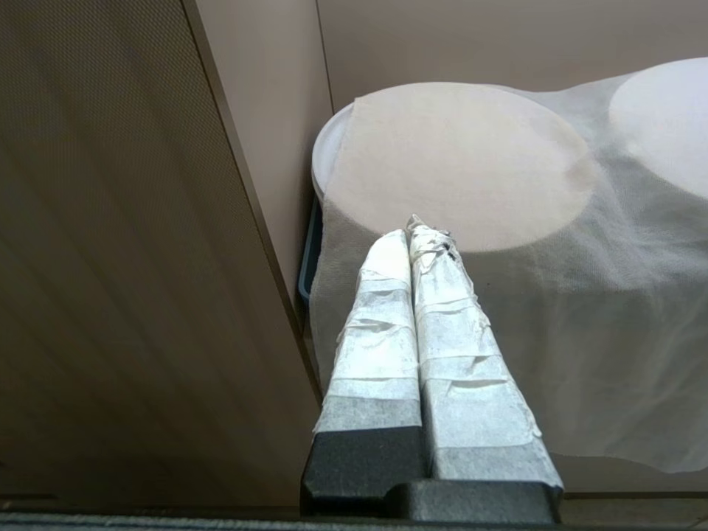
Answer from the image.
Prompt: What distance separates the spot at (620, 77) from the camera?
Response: about 470 mm

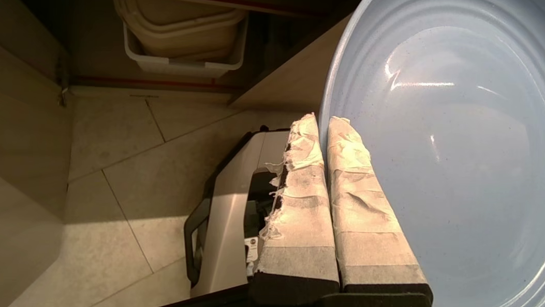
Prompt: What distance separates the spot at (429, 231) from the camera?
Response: about 153 mm

